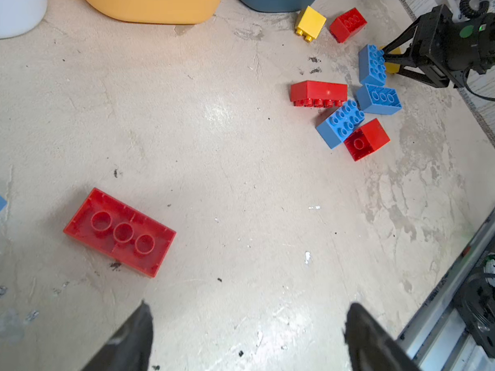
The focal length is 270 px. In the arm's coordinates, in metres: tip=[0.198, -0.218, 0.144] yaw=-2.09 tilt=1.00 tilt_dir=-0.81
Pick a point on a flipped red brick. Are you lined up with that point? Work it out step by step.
Flipped red brick: at (119, 231)
Where the gripper would land if lowered vertically: (172, 312)
Error right in the image ≈ -0.045 m
Error up in the image ≈ 0.047 m
Image right, in the arm's axes = (cos(yaw), sin(yaw)) = (cos(-2.09), sin(-2.09)) = (-0.496, -0.868)
Image up, in the arm's axes = (-sin(yaw), cos(yaw)) = (0.868, -0.496)
Move = error right × image right + error up × image up = -0.045 × (-0.496, -0.868) + 0.047 × (0.868, -0.496) = (0.063, 0.016) m
Target = tip + move = (0.198, -0.218) + (0.063, 0.016) = (0.261, -0.202) m
Length of the move = √(0.063² + 0.016²) = 0.065 m
Lined up (within 0.02 m)? 0.065 ≥ 0.02, so no
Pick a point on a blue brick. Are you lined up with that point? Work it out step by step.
Blue brick: at (372, 63)
Where the gripper would land if lowered vertically: (172, 312)
Error right in the image ≈ 0.251 m
Error up in the image ≈ 0.304 m
Image right, in the arm's axes = (cos(yaw), sin(yaw)) = (cos(-2.09), sin(-2.09)) = (-0.496, -0.868)
Image up, in the arm's axes = (-sin(yaw), cos(yaw)) = (0.868, -0.496)
Move = error right × image right + error up × image up = 0.251 × (-0.496, -0.868) + 0.304 × (0.868, -0.496) = (0.139, -0.369) m
Target = tip + move = (0.198, -0.218) + (0.139, -0.369) = (0.337, -0.587) m
Length of the move = √(0.139² + (-0.369)²) = 0.394 m
Lined up (within 0.02 m)? 0.394 ≥ 0.02, so no
